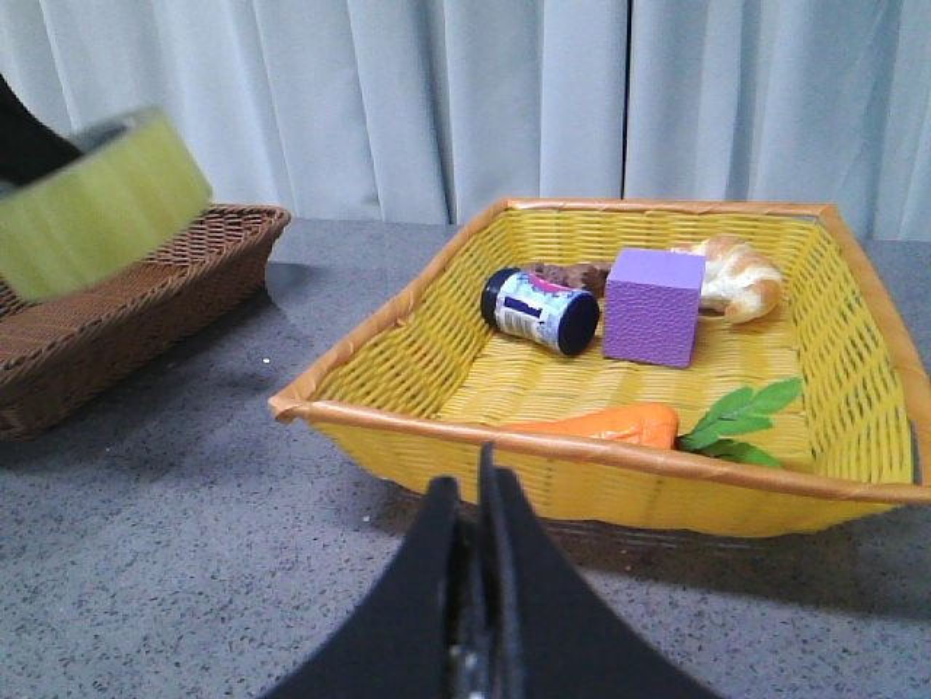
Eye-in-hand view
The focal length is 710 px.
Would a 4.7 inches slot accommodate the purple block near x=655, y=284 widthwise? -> Yes
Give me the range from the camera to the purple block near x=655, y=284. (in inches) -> ~18.3 inches
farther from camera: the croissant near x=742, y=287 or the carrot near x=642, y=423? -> The croissant
